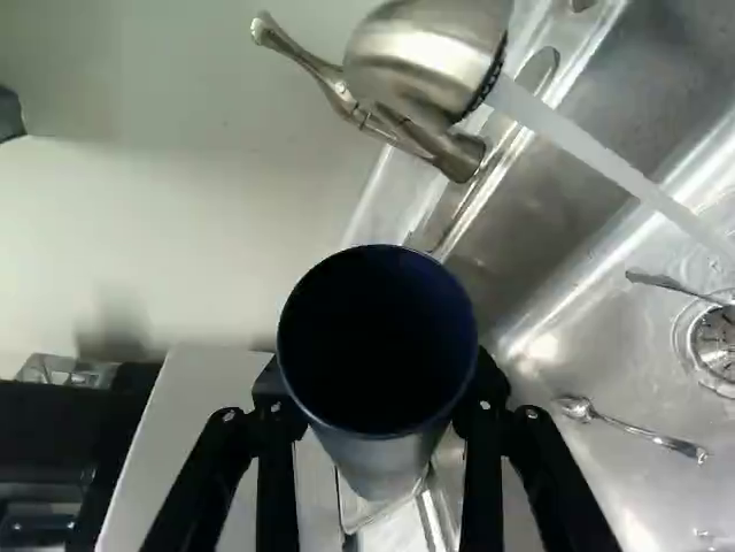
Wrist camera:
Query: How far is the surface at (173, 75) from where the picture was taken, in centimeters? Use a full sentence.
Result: The surface at (173, 75) appears at a camera distance of 31.8 centimeters.
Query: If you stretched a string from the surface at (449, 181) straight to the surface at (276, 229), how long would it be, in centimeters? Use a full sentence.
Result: The distance from the surface at (449, 181) to the surface at (276, 229) is 29.1 centimeters.
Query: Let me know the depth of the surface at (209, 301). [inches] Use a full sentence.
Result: The distance between the lens and the surface at (209, 301) is 21.2 inches.
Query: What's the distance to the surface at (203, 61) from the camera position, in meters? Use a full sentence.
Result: The depth of the surface at (203, 61) is 0.315 meters.
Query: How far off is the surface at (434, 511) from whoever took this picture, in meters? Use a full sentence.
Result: Looking through the camera, the surface at (434, 511) is about 0.294 meters away.
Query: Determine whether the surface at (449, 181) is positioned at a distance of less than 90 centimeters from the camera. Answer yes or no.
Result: Yes
